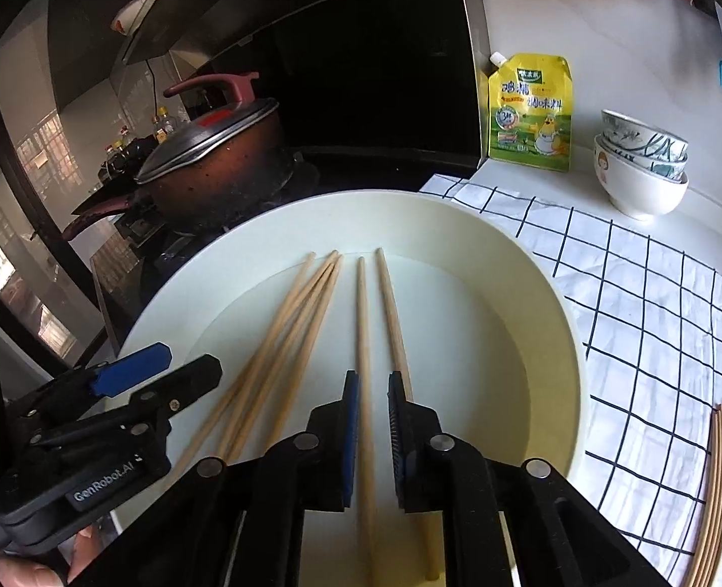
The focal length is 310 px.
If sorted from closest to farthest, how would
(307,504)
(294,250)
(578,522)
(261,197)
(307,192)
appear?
(578,522) → (307,504) → (294,250) → (261,197) → (307,192)

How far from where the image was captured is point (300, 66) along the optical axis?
43.8 centimetres

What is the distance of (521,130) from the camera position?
352 mm

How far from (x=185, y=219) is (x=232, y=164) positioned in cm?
8.4

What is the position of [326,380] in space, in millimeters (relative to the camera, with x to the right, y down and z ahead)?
(-23, 56, 193)

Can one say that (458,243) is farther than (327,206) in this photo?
No

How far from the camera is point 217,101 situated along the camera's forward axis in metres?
0.669

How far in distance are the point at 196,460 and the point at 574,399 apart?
0.224m

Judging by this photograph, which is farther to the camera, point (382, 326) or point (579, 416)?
point (382, 326)

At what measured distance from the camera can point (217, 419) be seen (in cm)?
18.8

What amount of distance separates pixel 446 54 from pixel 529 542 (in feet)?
1.489

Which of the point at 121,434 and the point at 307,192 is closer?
the point at 121,434

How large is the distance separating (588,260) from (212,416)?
1.131ft

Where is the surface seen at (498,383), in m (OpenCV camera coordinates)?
(0.081, 0.052, 0.163)

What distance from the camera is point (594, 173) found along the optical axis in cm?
32.6

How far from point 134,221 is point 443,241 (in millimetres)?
770

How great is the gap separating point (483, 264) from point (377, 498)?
0.157 m

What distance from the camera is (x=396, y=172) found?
42.5cm

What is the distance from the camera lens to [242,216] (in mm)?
307

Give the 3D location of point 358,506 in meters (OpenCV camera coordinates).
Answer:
(-0.002, 0.111, 0.134)

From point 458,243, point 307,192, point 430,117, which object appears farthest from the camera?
point 430,117

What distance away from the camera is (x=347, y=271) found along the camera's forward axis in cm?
25.6

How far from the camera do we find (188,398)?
0.121 meters
